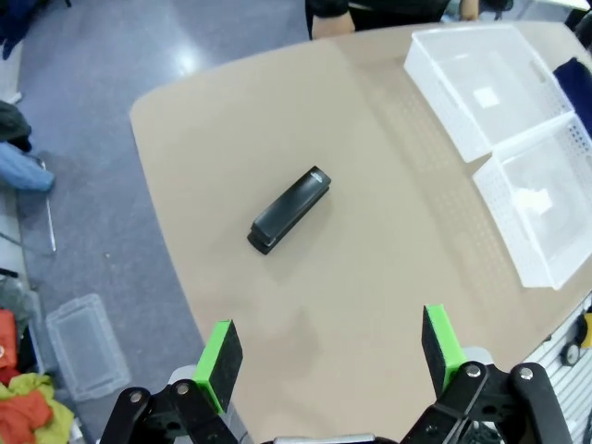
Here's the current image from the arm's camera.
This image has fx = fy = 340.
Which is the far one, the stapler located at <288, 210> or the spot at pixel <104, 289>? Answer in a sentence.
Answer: The farther one is the spot at pixel <104, 289>.
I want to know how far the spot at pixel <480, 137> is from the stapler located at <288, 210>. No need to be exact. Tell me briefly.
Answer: Close to 284 millimetres.
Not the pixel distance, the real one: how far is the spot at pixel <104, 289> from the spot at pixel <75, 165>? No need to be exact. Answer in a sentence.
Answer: They're about 632 millimetres apart.
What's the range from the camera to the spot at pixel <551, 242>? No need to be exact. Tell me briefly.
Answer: Approximately 451 millimetres.
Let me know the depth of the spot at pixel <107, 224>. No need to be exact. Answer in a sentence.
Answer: I'd estimate 1289 millimetres.
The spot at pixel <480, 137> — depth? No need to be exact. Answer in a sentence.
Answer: The camera is 401 millimetres from the spot at pixel <480, 137>.
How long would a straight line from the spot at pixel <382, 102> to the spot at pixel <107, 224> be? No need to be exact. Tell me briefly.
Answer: Just about 1258 millimetres.
